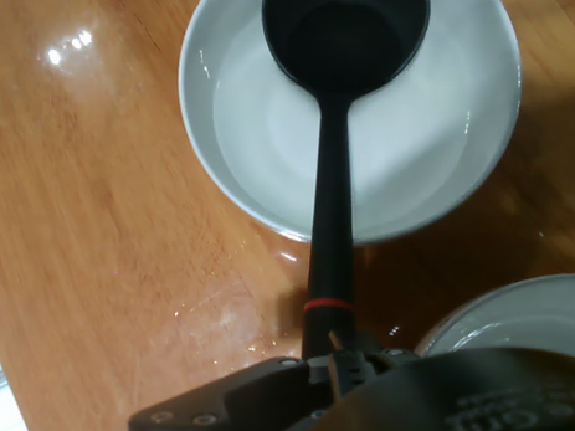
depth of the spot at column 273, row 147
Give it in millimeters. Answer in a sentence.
Along the camera's viewing axis, the spot at column 273, row 147 is 357 mm out.

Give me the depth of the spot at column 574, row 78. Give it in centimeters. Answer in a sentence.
In camera coordinates, the spot at column 574, row 78 has a depth of 38.2 cm.

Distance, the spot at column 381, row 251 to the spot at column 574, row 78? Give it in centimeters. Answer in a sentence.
The distance of the spot at column 381, row 251 from the spot at column 574, row 78 is about 17.1 cm.

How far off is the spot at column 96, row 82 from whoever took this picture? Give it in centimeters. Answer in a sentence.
Measured from the camera, the spot at column 96, row 82 is 38.9 cm away.

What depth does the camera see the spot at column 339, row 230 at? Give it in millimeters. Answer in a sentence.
In this image, the depth of the spot at column 339, row 230 is roughly 271 mm.

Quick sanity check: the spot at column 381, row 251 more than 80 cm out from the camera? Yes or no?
no

